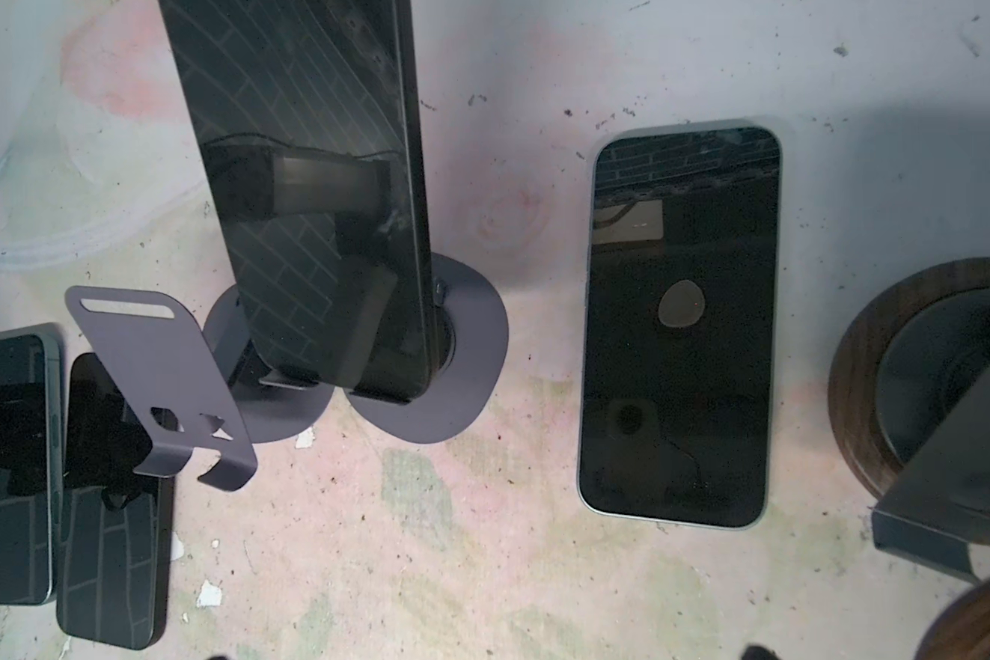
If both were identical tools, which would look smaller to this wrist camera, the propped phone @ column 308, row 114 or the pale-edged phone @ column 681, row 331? The pale-edged phone
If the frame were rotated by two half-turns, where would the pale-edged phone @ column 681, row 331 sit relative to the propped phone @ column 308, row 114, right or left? Right
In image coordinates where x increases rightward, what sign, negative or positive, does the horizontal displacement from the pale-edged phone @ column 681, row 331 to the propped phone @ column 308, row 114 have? Negative
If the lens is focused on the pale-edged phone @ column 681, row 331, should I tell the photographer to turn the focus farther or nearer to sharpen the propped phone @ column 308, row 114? Nearer
